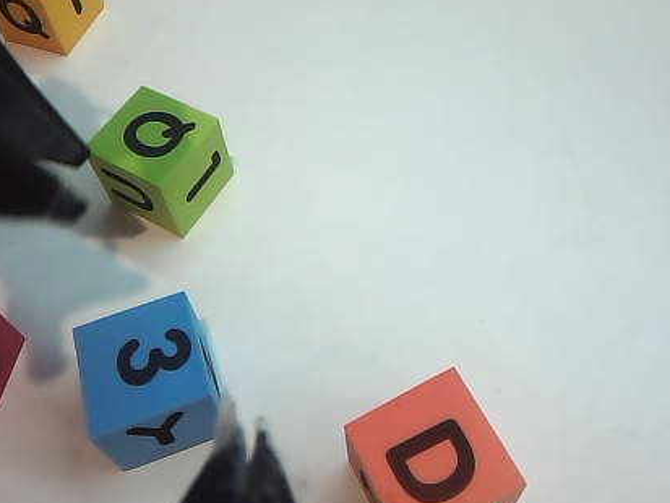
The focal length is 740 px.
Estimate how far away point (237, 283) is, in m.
0.385
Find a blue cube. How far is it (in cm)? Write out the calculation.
Pixel: (150, 382)
Endpoints: (124, 312), (172, 453)
Apparent size = sqrt((172 - 124)^2 + (453 - 312)^2) = 149 px
Physical size: about 6.7 cm
Distance = focal length * physical size / apparent size = 740 * 6.7 / 149 = 33.3 cm
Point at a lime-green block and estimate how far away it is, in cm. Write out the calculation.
Pixel: (161, 159)
Endpoints: (110, 120), (215, 196)
Apparent size = sqrt((215 - 110)^2 + (196 - 120)^2) = 130 px
Physical size: about 7.0 cm
Distance = focal length * physical size / apparent size = 740 * 7.0 / 130 = 39.8 cm
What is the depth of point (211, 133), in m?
0.385
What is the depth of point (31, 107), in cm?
29.5
